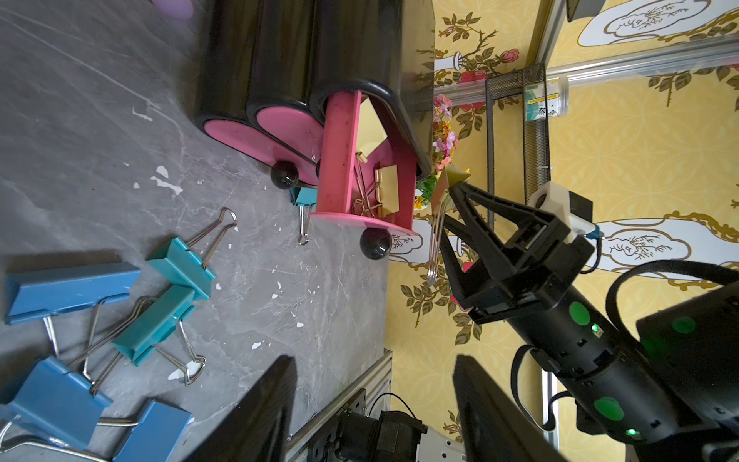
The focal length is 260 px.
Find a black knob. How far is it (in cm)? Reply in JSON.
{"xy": [375, 241], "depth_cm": 23.6}
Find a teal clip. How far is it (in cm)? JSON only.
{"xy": [175, 260], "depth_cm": 19.9}
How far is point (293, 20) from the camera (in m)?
0.194
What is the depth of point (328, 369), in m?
0.437
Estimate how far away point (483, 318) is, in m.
0.229
